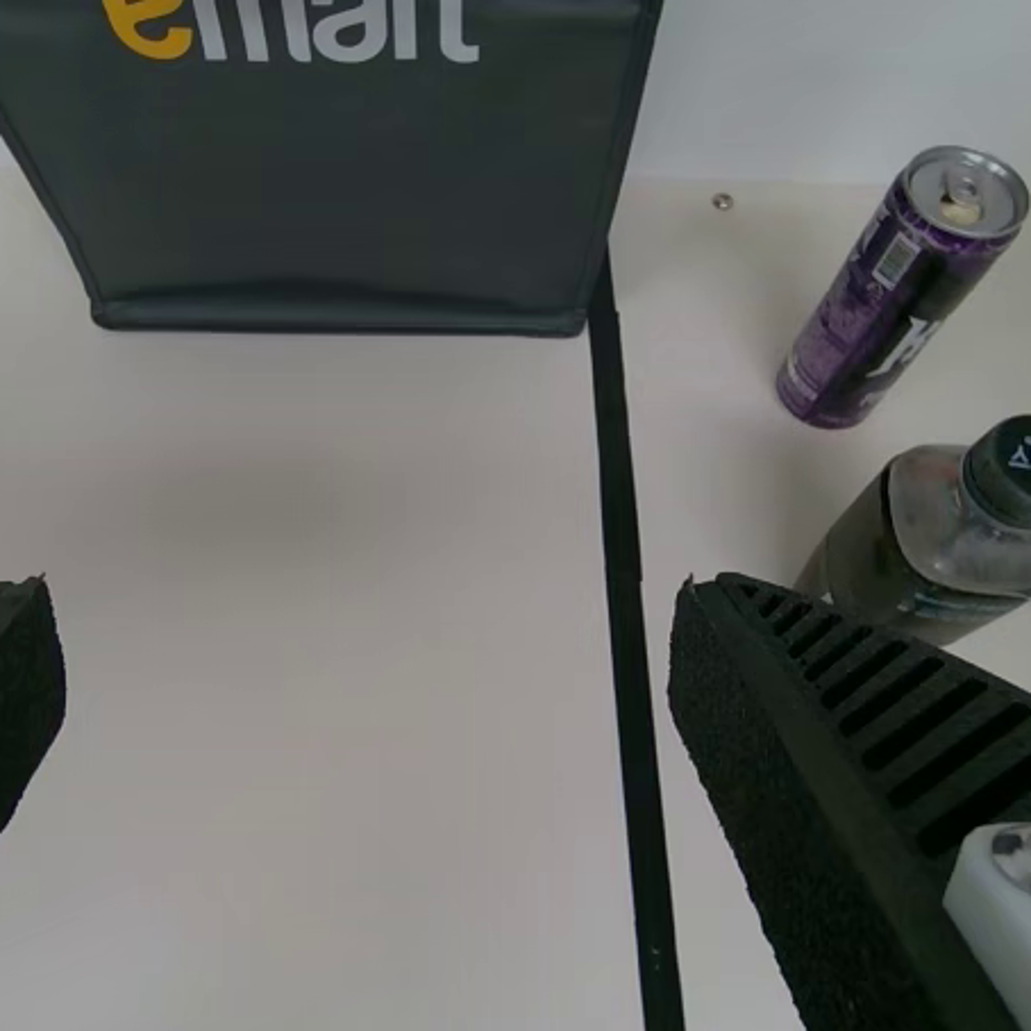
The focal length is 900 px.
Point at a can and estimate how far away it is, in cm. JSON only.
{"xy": [952, 214], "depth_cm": 38.5}
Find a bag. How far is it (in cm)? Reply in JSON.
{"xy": [244, 164], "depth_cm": 42.4}
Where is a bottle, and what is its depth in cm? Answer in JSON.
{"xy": [945, 543], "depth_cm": 34.1}
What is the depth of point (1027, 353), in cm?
54.0
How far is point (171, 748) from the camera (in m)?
0.43
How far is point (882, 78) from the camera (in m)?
0.53
